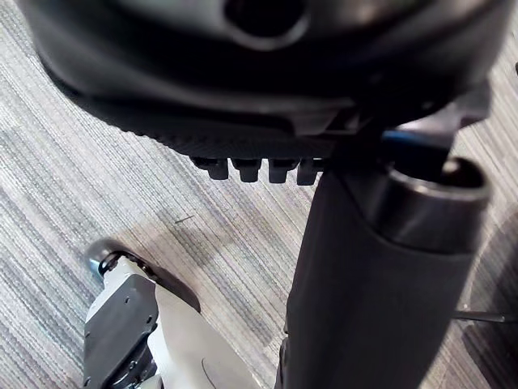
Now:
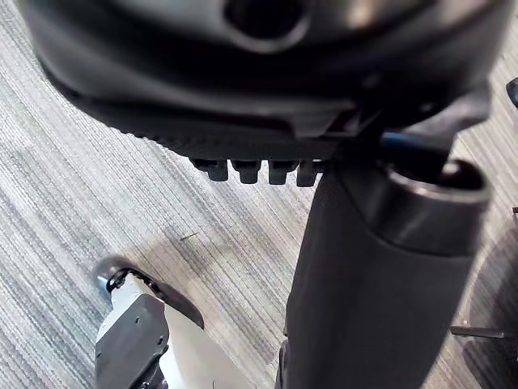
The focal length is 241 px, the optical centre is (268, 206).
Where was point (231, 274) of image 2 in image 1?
[228, 258]
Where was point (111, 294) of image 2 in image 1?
[103, 277]
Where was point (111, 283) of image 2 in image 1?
[103, 265]
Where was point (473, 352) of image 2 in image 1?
[473, 337]
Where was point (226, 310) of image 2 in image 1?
[223, 294]
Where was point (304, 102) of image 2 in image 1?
on the gripper
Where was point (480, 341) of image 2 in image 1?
[480, 325]
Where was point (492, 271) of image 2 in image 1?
[494, 255]
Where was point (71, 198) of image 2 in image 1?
[61, 180]
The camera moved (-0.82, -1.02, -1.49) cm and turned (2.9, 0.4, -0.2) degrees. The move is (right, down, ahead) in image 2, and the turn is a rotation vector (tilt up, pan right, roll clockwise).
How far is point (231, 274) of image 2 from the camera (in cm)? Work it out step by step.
In image 1: (228, 258)
Lens distortion: small
With the camera's turn undone = (228, 258) rotated by (-2.9, -0.4, 0.2) degrees = (226, 271)
Parallax in x = 226 − 231 = -5 px, too small to triangulate
Estimated depth ≈ 45.2 cm
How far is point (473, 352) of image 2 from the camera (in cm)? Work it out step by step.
In image 1: (473, 337)
Lens distortion: small
With the camera's turn undone = (473, 337) rotated by (-2.9, -0.4, 0.2) degrees = (476, 353)
Parallax in x = 476 − 473 = 3 px, too small to triangulate
Estimated depth ≈ 62.4 cm
